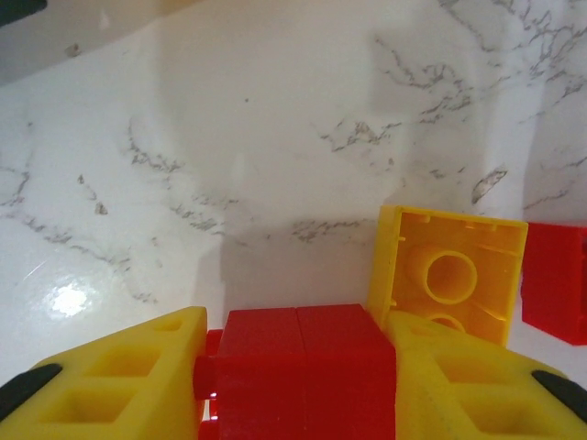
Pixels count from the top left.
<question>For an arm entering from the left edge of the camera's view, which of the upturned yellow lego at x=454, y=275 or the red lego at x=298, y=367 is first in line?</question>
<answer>the red lego</answer>
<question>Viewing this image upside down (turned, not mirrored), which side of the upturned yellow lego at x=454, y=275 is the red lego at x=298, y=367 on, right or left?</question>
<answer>right</answer>
